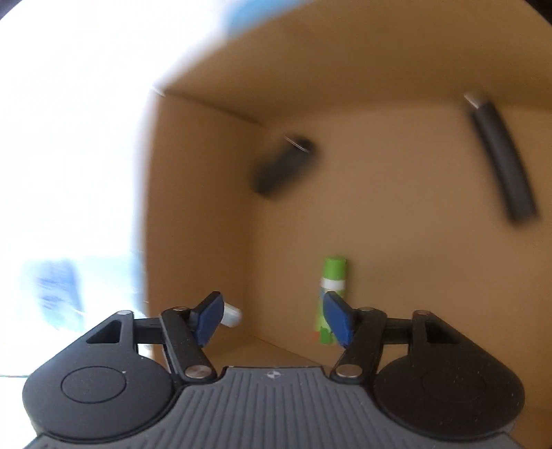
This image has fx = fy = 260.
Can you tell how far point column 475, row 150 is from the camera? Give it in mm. 119
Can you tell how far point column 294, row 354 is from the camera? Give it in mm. 216
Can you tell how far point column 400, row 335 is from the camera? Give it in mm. 77
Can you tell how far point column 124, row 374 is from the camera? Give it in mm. 50
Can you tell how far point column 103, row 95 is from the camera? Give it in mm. 510
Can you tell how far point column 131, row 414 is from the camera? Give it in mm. 38
